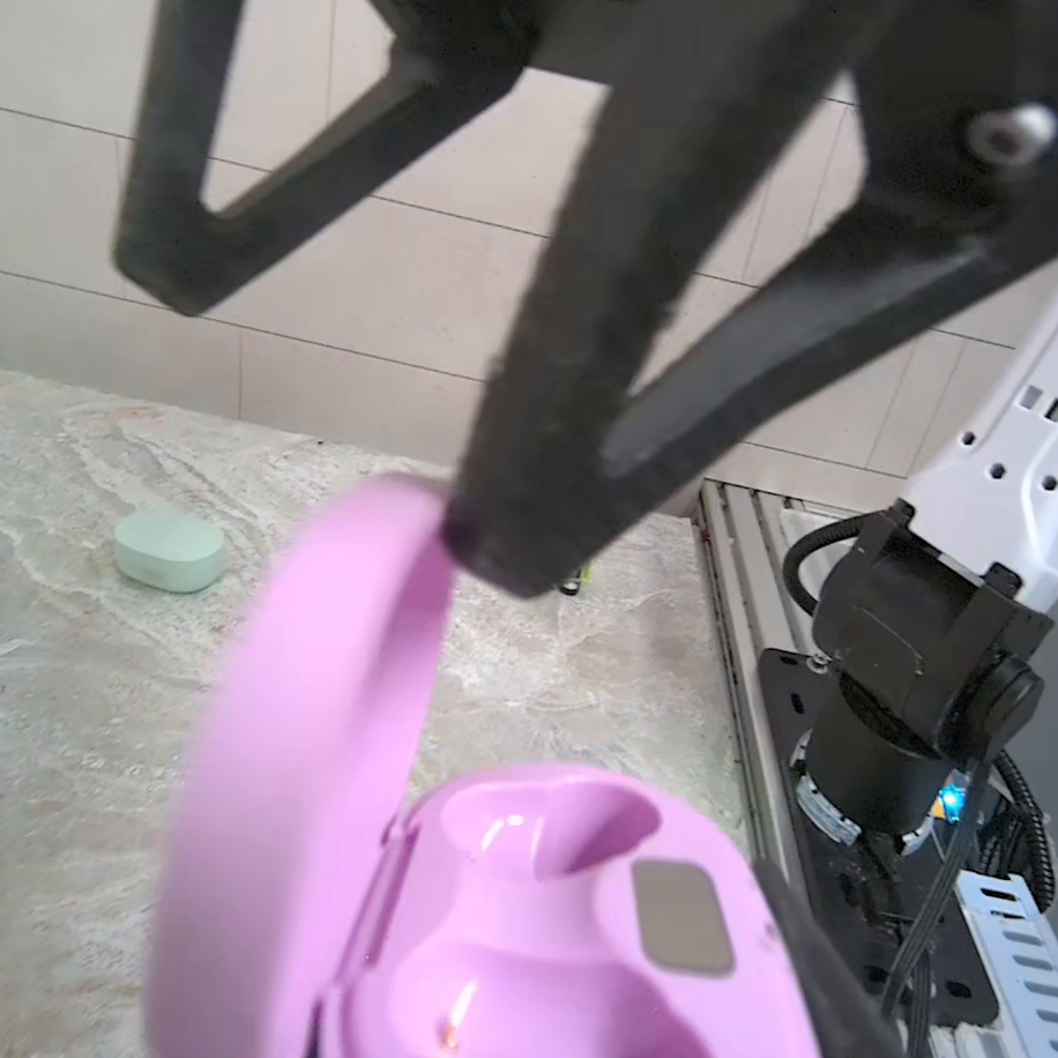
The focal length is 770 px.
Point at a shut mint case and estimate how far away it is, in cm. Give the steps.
Position in the image: (168, 551)
Edge pixels: (156, 589), (183, 509)
Span in pixels = √((183 - 156)² + (589 - 509)²) = 84 px
Physical span ≈ 4.6 cm
Distance from the camera = focal length × physical span / span in pixels = 770 × 4.6 / 84 = 42.2 cm
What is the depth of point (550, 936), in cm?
6.6
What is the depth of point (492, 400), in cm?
7.0
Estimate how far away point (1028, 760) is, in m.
0.467
